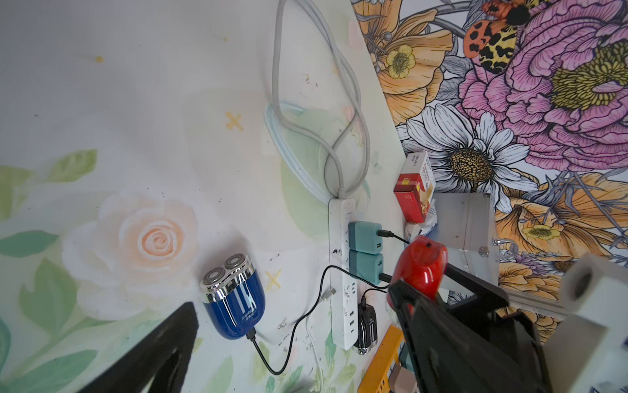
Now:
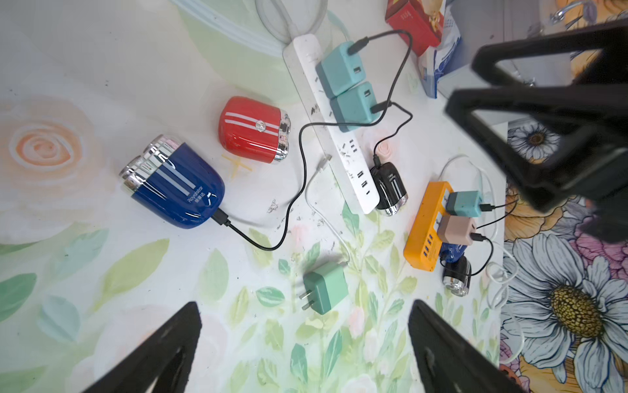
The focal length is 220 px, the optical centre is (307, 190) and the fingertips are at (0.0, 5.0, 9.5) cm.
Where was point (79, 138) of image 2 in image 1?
[184, 238]
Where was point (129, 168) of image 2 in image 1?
[216, 281]
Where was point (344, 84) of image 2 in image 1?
[367, 250]
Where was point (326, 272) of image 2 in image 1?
out of view
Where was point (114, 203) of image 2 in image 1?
[181, 297]
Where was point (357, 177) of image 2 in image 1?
[348, 316]
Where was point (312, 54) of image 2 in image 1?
[349, 213]
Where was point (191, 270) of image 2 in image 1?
[205, 374]
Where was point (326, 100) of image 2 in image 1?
[347, 249]
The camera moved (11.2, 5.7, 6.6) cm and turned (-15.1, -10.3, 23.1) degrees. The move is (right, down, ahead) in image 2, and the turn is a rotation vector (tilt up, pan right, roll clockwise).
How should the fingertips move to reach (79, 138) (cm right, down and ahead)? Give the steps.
Same point in image 1: (184, 238)
Lens distortion: small
Corrected for the turn = (184, 238) rotated by (15.1, 10.3, -23.1) degrees = (249, 211)
Shift in x = 249 - 79 = 170 px
Pixels from centre = 249 - 307 = -58 px
Depth = (focal length * move right - pixels from centre * move ahead) / shift = (220 * 11.2 - (-58) * 6.6) / 170 = (2464 - (-382.8)) / 170 = 2846.8 / 170 = 16.7 cm
Right of the camera ~ -17.3 cm
Down from the camera ~ -3.7 cm
From the fingertips = (right, down, depth) - fingertips = (-17.3, -3.7, 16.7) - (0.0, 5.0, 9.5) = (-17.3, -8.7, 7.2) cm
Is that point where the fingertips would close? no
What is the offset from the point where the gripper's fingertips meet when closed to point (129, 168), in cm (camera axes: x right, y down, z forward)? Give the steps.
Same point in image 1: (216, 281)
Lens distortion: small
Corrected for the turn = (216, 281) rotated by (15.1, 10.3, -23.1) degrees = (290, 235)
Shift in x = 290 - 129 = 161 px
Pixels from centre = 290 - 307 = -17 px
Depth = (focal length * move right - pixels from centre * move ahead) / shift = (220 * 11.2 - (-17) * 6.6) / 161 = (2464 - (-112.2)) / 161 = 2576.2 / 161 = 16.0 cm
Right of the camera ~ -12.9 cm
Down from the camera ~ -1.4 cm
From the fingertips = (right, down, depth) - fingertips = (-12.9, -1.4, 16.0) - (0.0, 5.0, 9.5) = (-12.9, -6.4, 6.5) cm
Is that point where the fingertips would close? no
